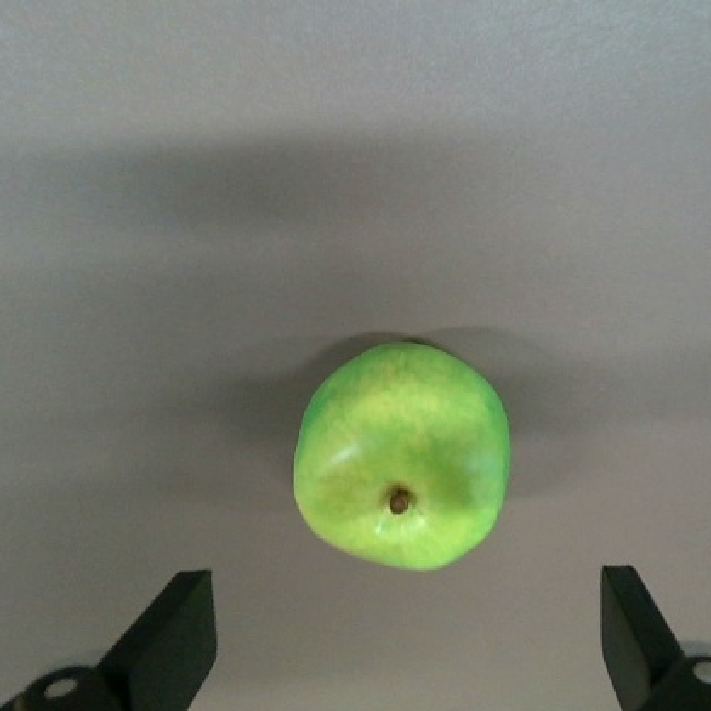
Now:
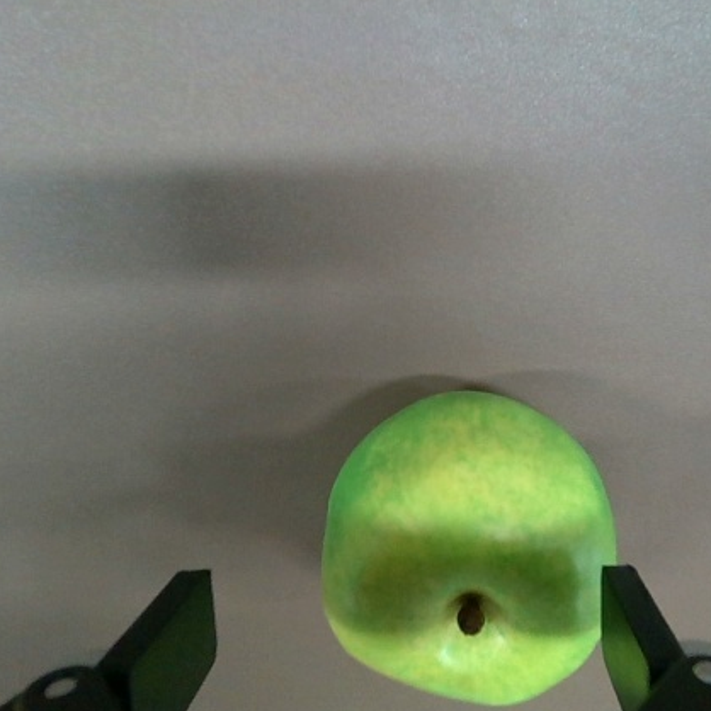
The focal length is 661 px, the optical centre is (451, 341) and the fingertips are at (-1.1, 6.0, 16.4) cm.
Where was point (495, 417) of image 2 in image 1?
[415, 360]
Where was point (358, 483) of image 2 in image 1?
[317, 409]
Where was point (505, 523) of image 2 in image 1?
[416, 432]
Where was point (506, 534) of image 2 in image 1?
[416, 440]
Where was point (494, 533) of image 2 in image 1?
[407, 439]
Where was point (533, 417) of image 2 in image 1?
[447, 360]
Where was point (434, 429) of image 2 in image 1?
[370, 369]
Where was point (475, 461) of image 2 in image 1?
[396, 390]
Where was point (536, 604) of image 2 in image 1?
[441, 490]
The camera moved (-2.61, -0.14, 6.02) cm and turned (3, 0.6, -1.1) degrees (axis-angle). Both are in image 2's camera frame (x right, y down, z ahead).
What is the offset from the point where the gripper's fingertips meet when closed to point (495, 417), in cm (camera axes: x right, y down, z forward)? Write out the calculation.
In image 1: (415, 360)
Lens distortion: small
Corrected for the turn = (415, 360) rotated by (-3, -0.6, 1.1) degrees = (407, 394)
Parallax in x = 407 − 495 = -88 px
Pixels from centre = 407 − 451 = -44 px
Depth = (focal length × move right − pixels from centre × move ahead) / parallax = (661 × (-2.61) − (-44) × 6.02) / (-88) = (-1725.21 − (-264.88)) / (-88) = -1460.33 / (-88) = 16.6 cm
Right of the camera = (x − centre x) × depth / focal length = (495 − 451) × 16.6 / 661 = 1.1 cm
Down from the camera = (y − centre y) × depth / focal length = (417 − 341) × 16.6 / 661 = 1.9 cm
Offset = (right, down, depth) − fingertips = (1.1, 1.9, 16.6) − (-1.1, 6.0, 16.4) = (2.2, -4.1, 0.2) cm
If I closed now, would that point be between the fingertips? no
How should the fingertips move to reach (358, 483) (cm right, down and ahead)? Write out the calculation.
In image 1: (317, 409)
Lens distortion: small
Corrected for the turn = (317, 409) rotated by (-3, -0.6, 1.1) degrees = (307, 442)
Parallax in x = 307 − 358 = -51 px
Pixels from centre = 307 − 451 = -144 px
Depth = (focal length × move right − pixels from centre × move ahead) / parallax = (661 × (-2.61) − (-144) × 6.02) / (-51) = (-1725.21 − (-866.88)) / (-51) = -858.33 / (-51) = 16.8 cm
Right of the camera = (x − centre x) × depth / focal length = (358 − 451) × 16.8 / 661 = -2.4 cm
Down from the camera = (y − centre y) × depth / focal length = (483 − 341) × 16.8 / 661 = 3.6 cm
Offset = (right, down, depth) − fingertips = (-2.4, 3.6, 16.8) − (-1.1, 6.0, 16.4) = (-1.3, -2.4, 0.4) cm
If I closed now, would that point be between the fingertips? no
